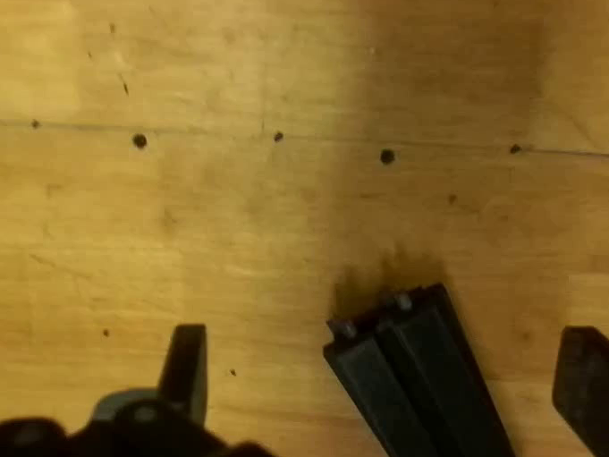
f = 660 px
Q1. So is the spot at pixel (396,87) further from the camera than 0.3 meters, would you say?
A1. yes

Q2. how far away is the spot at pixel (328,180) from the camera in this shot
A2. About 0.428 meters.

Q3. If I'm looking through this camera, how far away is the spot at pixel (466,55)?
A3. The depth is 0.412 meters.

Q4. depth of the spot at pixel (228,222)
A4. I'd estimate 0.435 meters.

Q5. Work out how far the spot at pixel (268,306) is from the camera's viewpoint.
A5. Maybe 0.446 meters.

